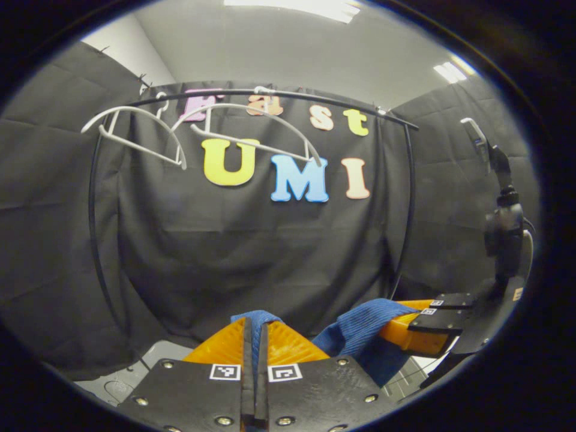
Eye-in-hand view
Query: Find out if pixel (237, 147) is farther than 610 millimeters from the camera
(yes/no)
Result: yes
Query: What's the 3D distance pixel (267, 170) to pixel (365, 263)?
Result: about 93.4 centimeters
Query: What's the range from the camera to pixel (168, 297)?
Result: about 88.7 centimeters
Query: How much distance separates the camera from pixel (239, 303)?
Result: about 99.9 centimeters
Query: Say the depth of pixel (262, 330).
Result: about 10.4 centimeters
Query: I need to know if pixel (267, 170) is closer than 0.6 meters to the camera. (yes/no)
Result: no
